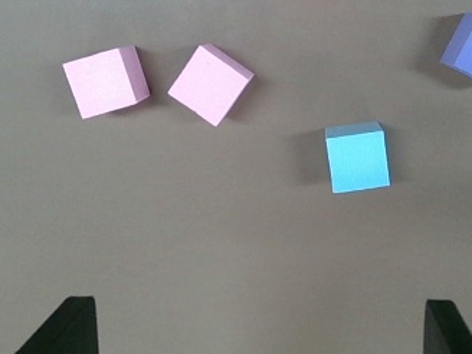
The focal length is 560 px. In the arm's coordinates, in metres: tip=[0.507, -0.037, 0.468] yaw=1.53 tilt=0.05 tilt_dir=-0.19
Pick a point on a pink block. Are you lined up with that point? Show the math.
Pink block: at (212, 79)
Spot straight below the gripper: (289, 120)
Offset right in the image ~ -0.075 m
Offset up in the image ~ 0.052 m
Image right, in the arm's axes = (cos(yaw), sin(yaw)) = (cos(1.53), sin(1.53)) = (0.041, 0.999)
Image up, in the arm's axes = (-sin(yaw), cos(yaw)) = (-0.999, 0.041)
Move = offset right * image right + offset up * image up = -0.075 * (0.041, 0.999) + 0.052 * (-0.999, 0.041) = (-0.055, -0.073) m
Target = tip + move = (0.507, -0.037) + (-0.055, -0.073) = (0.452, -0.110) m
Length of the move = sqrt((-0.055)**2 + (-0.073)**2) = 0.091 m
Lined up (within 0.02 m)? 0.091 >= 0.02, so no
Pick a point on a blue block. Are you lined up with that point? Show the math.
Blue block: at (356, 147)
Spot straight below the gripper: (289, 120)
Offset right in the image ~ 0.070 m
Offset up in the image ~ -0.021 m
Image right, in the arm's axes = (cos(yaw), sin(yaw)) = (cos(1.53), sin(1.53)) = (0.041, 0.999)
Image up, in the arm's axes = (-sin(yaw), cos(yaw)) = (-0.999, 0.041)
Move = offset right * image right + offset up * image up = 0.070 * (0.041, 0.999) + (-0.021) * (-0.999, 0.041) = (0.024, 0.069) m
Target = tip + move = (0.507, -0.037) + (0.024, 0.069) = (0.531, 0.032) m
Length of the move = sqrt(0.024**2 + 0.069**2) = 0.073 m
Lined up (within 0.02 m)? 0.073 >= 0.02, so no
